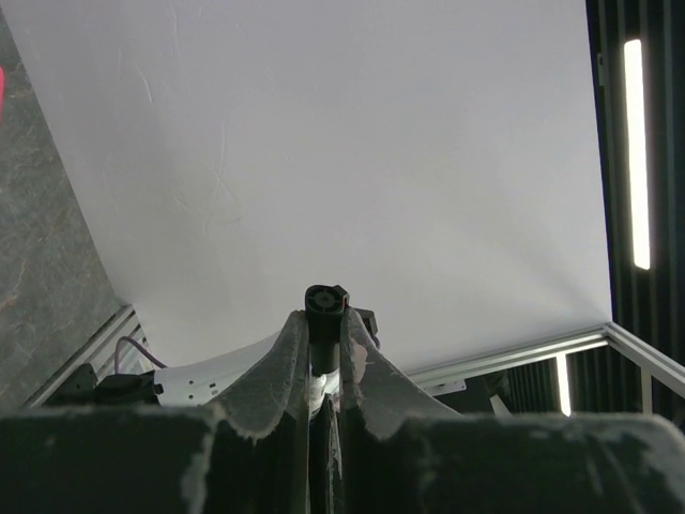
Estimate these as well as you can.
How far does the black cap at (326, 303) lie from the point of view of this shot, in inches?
5.3 inches.
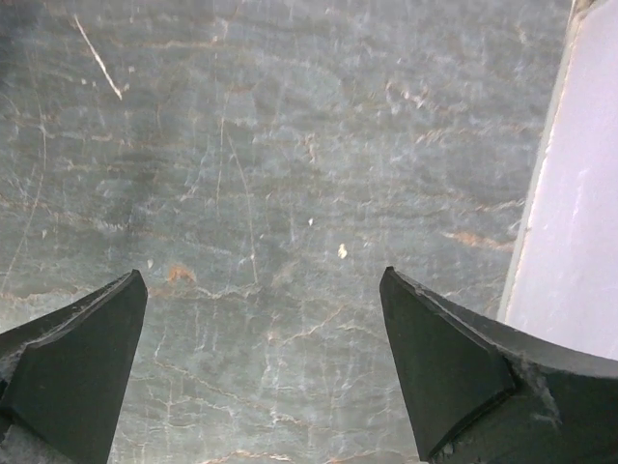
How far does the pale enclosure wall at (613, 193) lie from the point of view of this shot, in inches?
14.2 inches.
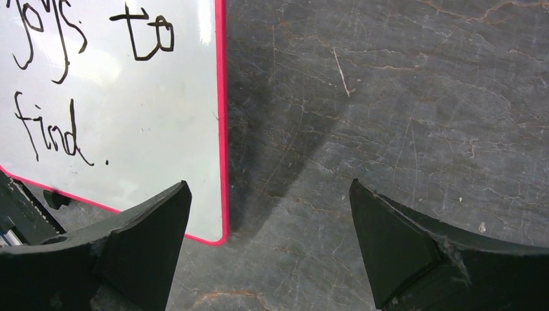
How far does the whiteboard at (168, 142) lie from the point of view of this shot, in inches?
10.1 inches.
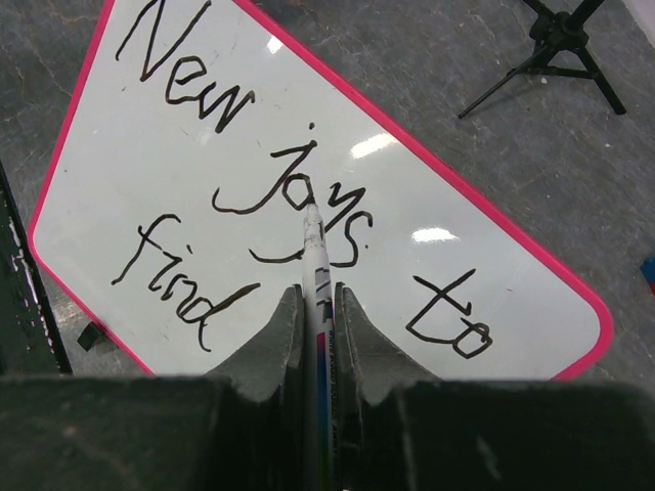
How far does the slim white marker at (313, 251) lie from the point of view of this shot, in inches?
6.2 inches.
